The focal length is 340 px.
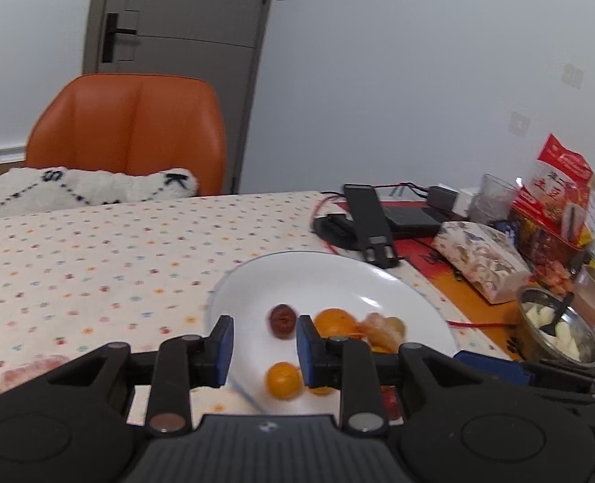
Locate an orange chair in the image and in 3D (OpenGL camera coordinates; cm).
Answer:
(131, 134), at (-38.3, 25.1, -69.2)

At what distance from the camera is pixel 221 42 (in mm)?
1456

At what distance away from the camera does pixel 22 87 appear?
1.013 meters

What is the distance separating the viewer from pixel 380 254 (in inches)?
16.83

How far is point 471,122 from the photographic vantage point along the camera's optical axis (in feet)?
2.635

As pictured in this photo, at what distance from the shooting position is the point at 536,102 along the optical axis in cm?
63.0

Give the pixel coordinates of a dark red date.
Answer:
[282,321]

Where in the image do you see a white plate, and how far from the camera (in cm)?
(317,271), 33.2 cm

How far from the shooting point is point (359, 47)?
1075mm

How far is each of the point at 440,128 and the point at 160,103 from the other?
0.757 meters

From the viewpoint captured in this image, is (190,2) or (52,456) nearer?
(52,456)

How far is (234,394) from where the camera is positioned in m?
0.221

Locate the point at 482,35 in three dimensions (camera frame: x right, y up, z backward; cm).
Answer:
(52.3, 56.0, -69.8)

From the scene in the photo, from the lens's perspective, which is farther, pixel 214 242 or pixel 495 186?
pixel 495 186

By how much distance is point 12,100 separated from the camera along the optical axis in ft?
3.319

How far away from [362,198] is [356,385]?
0.388 m

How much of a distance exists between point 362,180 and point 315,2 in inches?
32.85

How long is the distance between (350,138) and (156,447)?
124.0 cm

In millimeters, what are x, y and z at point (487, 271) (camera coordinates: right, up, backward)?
(255, -40, -401)

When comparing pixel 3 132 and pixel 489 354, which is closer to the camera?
pixel 489 354

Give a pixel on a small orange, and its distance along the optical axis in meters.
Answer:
[282, 380], 0.216 meters
